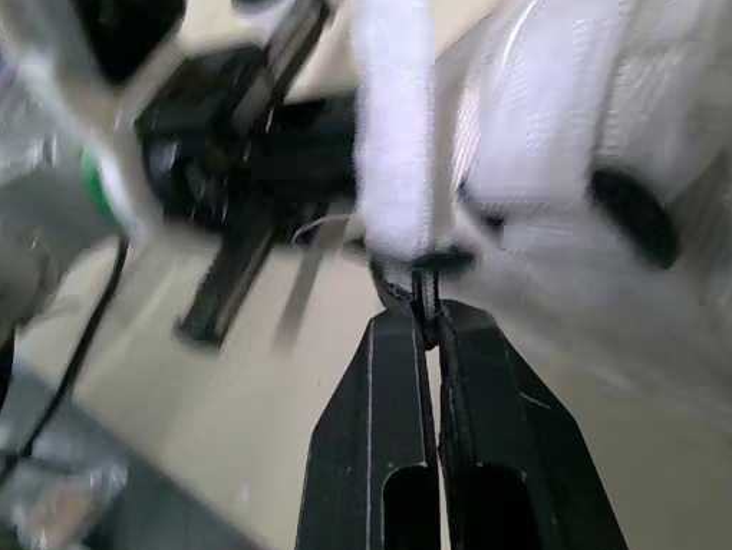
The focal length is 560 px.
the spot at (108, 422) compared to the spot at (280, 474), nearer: the spot at (280, 474)
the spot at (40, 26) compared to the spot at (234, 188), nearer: the spot at (40, 26)
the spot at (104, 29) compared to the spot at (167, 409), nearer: the spot at (104, 29)
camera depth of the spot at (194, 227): 0.176 m
